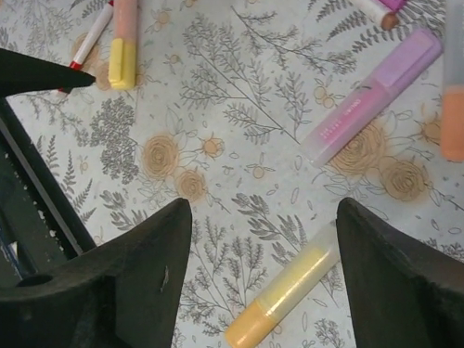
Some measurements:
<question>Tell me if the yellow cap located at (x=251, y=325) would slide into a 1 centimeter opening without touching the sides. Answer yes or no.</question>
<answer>No</answer>
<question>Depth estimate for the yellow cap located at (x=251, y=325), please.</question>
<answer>289 millimeters</answer>
